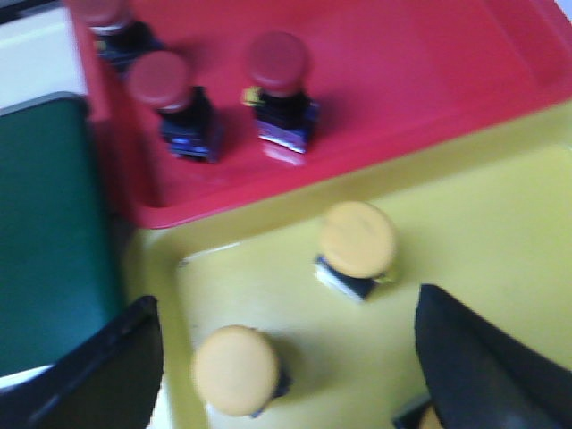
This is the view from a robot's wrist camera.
For the arm to point straight at the red button at [277, 57], its up/down shift in the gripper's own frame is 6.1 cm up.
The red tray at [409, 75] lies to the gripper's right.
Lining up the fingers on the yellow button at [235, 370] means moving them 2.4 cm left and 6.6 cm down.
Depth-wise, along the approach, the red button at [277, 57] lies in front of the fingers by 16.5 cm.
